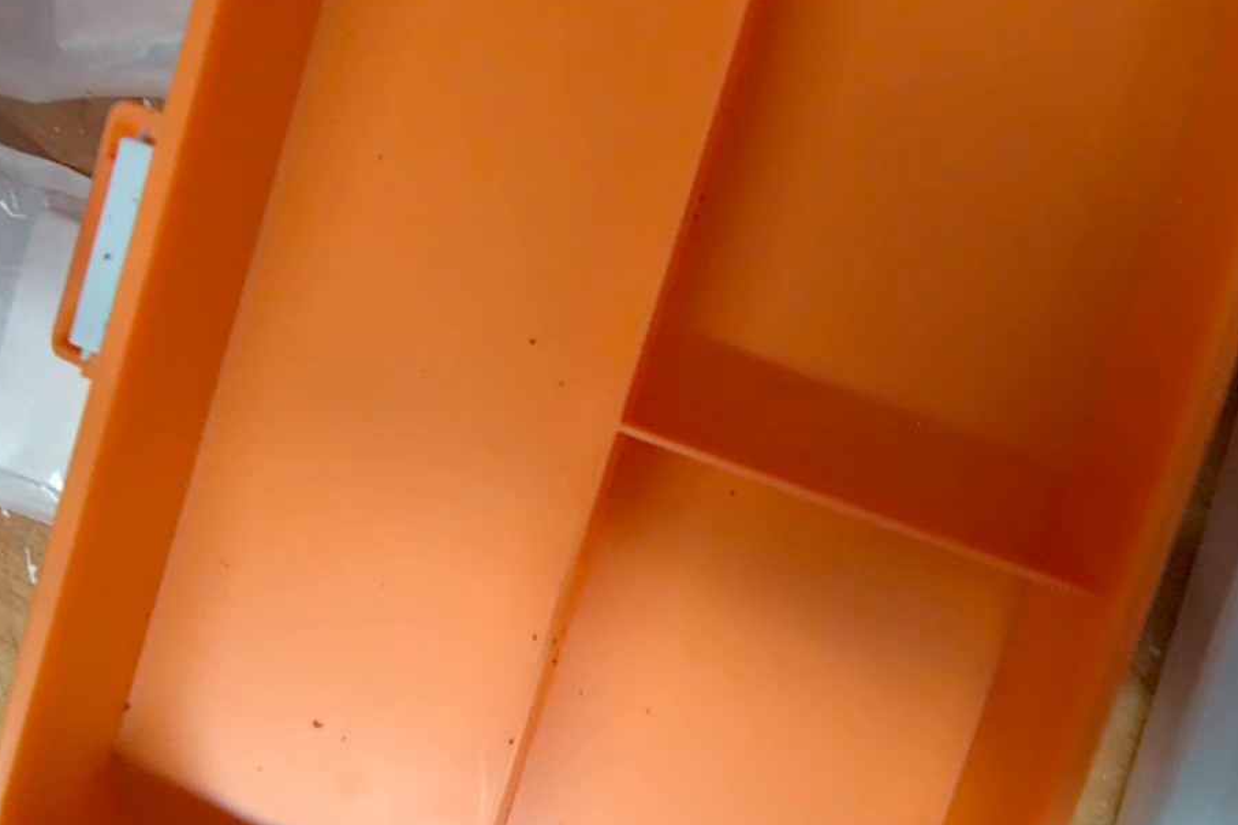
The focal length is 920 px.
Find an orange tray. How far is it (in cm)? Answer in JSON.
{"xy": [776, 18], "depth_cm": 15.2}
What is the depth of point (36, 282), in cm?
28.1
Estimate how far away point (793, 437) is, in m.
0.155
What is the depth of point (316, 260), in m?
0.163
